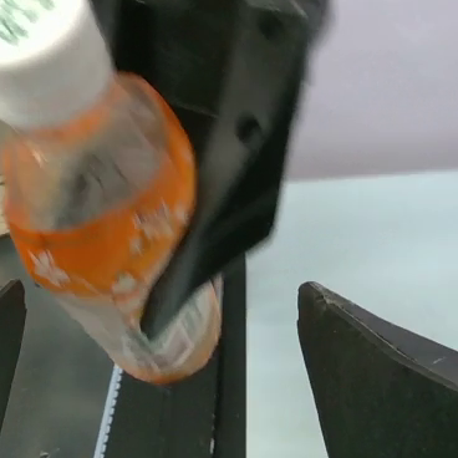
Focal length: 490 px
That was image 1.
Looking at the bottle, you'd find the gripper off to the right in this shot.
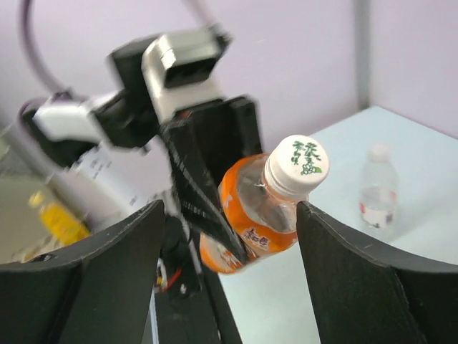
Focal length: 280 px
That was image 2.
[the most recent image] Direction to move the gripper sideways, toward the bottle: right.
